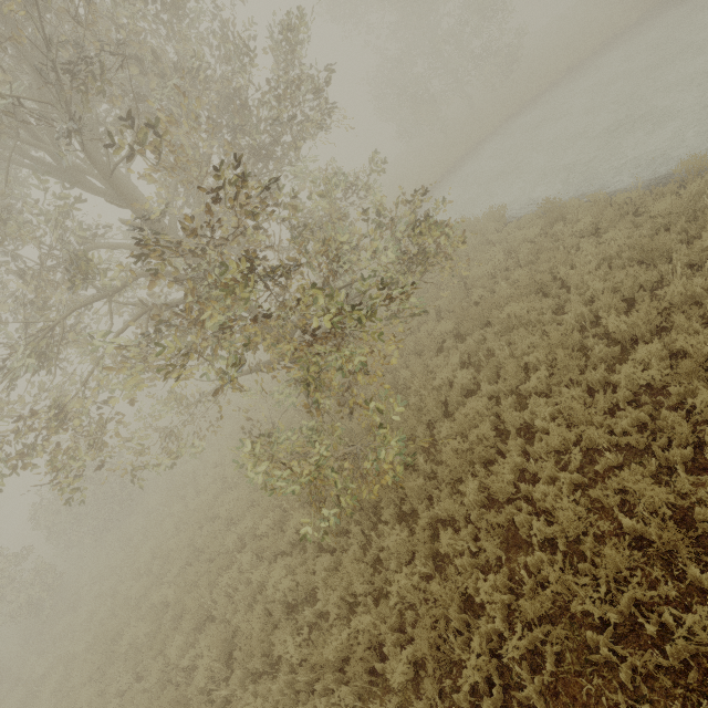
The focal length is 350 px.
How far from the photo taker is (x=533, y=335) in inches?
334

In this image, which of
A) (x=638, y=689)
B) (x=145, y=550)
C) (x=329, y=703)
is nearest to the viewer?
(x=638, y=689)

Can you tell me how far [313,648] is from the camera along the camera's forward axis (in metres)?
6.54

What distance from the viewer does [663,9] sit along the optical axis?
63.2ft

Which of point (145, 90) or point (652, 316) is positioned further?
point (145, 90)

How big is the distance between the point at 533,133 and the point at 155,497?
26.0 metres

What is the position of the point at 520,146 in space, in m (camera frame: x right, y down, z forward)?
(8.91, -11.10, 18.94)

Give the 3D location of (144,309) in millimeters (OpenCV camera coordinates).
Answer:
(-4291, -917, 7246)

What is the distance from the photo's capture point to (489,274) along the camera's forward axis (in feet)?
38.3

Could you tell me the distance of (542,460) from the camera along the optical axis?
6359 millimetres

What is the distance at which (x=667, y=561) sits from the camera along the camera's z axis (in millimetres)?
4555

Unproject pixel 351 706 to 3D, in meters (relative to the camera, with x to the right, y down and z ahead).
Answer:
(-0.04, 5.58, 5.61)

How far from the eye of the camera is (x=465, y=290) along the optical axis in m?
12.0

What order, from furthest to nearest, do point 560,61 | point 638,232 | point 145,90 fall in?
point 560,61, point 145,90, point 638,232

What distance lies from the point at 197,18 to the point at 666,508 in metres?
12.6

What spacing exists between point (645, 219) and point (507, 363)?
5188mm

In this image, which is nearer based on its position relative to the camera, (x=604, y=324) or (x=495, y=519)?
(x=495, y=519)

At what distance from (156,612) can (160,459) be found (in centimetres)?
496

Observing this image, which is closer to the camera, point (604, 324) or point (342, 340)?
point (342, 340)

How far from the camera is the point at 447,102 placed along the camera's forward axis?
2611 centimetres

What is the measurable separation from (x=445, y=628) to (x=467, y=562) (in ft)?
3.37

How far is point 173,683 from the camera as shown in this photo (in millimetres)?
8070

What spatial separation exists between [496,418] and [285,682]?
20.6ft
